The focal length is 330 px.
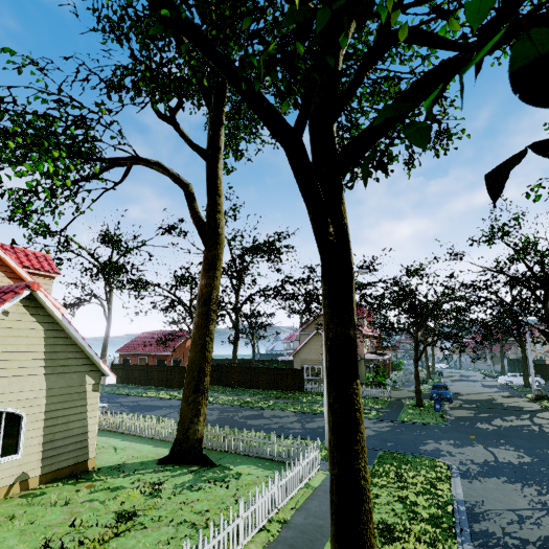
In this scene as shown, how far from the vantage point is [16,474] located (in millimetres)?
9540

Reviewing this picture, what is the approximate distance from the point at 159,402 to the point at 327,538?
23.4 m

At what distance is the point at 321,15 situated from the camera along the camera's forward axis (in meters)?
1.63

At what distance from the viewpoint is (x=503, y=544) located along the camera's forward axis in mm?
8249

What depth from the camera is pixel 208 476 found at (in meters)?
11.5

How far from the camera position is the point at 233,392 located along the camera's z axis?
33.0 metres

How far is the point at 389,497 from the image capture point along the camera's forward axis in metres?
10.5

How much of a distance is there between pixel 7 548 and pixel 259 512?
5.83m

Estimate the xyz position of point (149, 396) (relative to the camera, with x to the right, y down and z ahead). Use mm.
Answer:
(-12087, 11780, 30658)

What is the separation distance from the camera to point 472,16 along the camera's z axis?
1.26m

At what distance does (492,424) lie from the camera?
2152 cm

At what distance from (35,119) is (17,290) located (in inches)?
226

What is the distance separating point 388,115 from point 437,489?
13.7 meters

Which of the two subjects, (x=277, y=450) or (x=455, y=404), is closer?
(x=277, y=450)

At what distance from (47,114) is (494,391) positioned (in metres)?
45.0

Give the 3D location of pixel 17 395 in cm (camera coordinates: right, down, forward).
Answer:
(-816, 385, 986)

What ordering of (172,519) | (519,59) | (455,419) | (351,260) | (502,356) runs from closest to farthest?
1. (519,59)
2. (351,260)
3. (172,519)
4. (455,419)
5. (502,356)

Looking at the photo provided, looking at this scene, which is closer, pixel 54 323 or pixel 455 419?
pixel 54 323

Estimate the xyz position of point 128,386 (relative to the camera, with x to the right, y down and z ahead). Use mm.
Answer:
(-17246, 13192, 37440)

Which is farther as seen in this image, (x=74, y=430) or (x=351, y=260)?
(x=74, y=430)

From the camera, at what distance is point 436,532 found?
8.54 metres

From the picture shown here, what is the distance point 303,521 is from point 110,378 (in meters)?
8.70

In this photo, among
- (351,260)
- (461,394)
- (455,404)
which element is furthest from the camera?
(461,394)
